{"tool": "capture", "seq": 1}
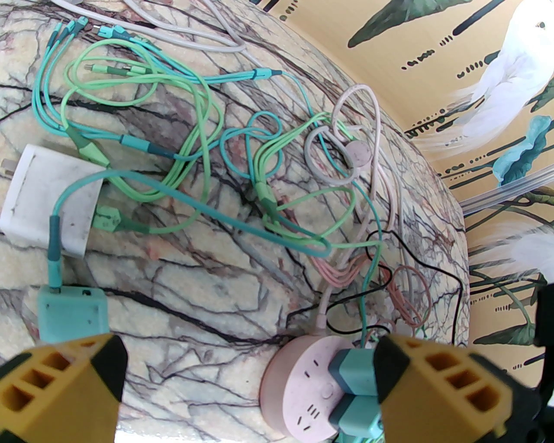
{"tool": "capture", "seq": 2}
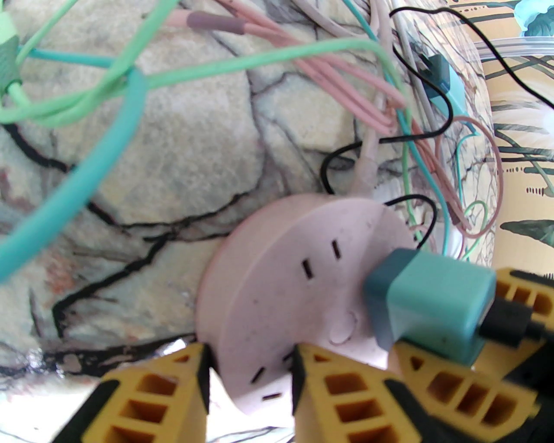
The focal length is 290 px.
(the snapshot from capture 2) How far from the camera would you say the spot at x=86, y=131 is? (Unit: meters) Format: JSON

{"value_m": 0.079}

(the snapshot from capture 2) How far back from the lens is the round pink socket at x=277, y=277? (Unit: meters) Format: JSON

{"value_m": 0.084}

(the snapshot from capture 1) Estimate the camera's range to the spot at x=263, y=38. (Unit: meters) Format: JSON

{"value_m": 0.335}

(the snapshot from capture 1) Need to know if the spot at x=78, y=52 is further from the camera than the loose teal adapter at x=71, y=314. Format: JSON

{"value": true}

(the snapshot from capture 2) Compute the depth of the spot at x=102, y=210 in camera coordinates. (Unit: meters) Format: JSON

{"value_m": 0.084}

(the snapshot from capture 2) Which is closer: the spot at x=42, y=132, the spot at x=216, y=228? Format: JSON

{"value": "spot at x=42, y=132"}

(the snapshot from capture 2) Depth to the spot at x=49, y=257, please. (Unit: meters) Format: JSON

{"value_m": 0.075}

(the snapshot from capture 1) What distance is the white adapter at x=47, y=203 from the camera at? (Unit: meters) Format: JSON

{"value_m": 0.124}

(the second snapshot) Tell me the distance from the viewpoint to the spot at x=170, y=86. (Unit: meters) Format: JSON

{"value_m": 0.092}

